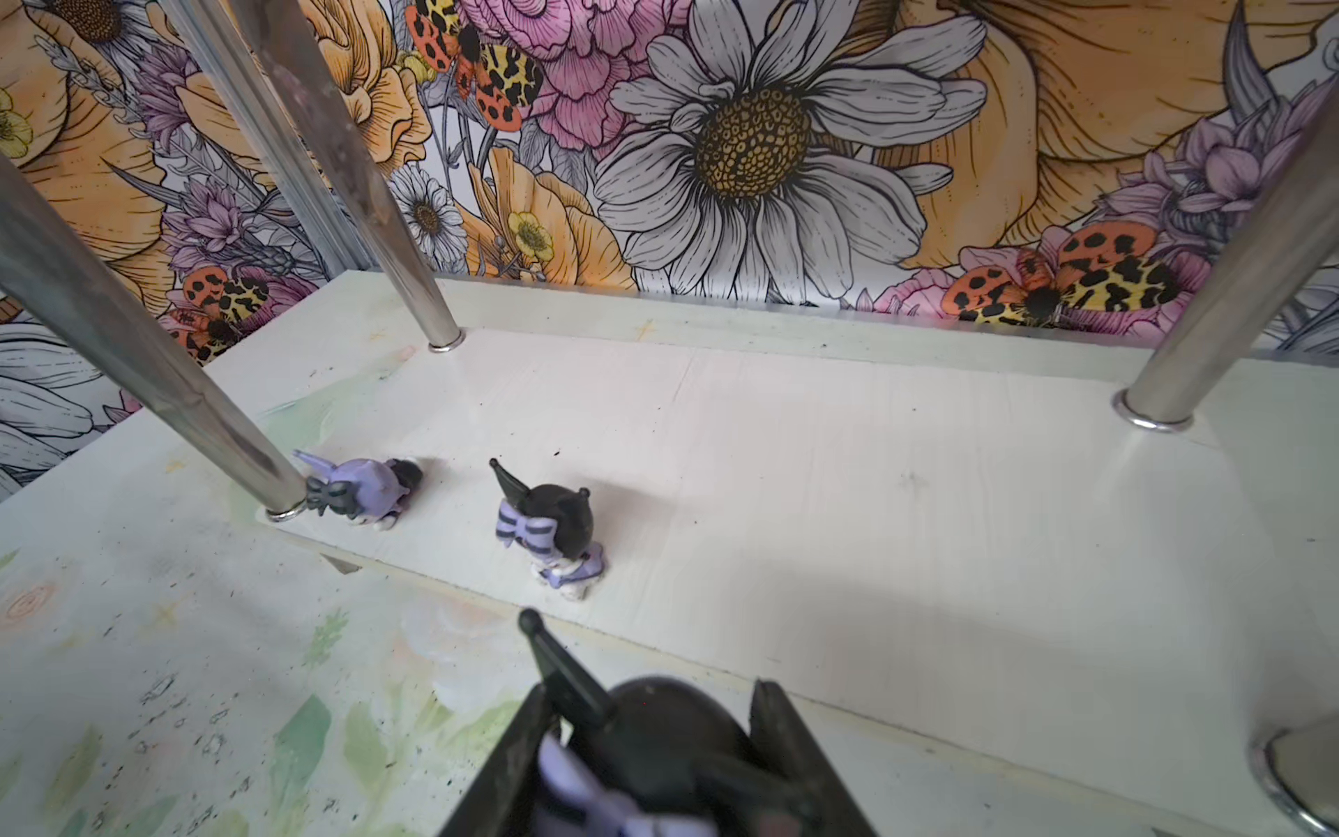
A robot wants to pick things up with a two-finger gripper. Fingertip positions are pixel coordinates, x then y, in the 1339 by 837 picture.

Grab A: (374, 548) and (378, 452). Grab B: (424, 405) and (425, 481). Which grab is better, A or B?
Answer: A

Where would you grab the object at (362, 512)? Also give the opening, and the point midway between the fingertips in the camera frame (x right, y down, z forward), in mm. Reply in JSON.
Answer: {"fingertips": [[354, 547], [380, 451]], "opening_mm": 65, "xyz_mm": [-160, 27, 261]}

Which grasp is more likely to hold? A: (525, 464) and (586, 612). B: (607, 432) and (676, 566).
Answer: A

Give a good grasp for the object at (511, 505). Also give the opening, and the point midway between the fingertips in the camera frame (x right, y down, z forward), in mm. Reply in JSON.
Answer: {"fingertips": [[508, 592], [573, 485]], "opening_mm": 55, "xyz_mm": [-51, 39, 212]}

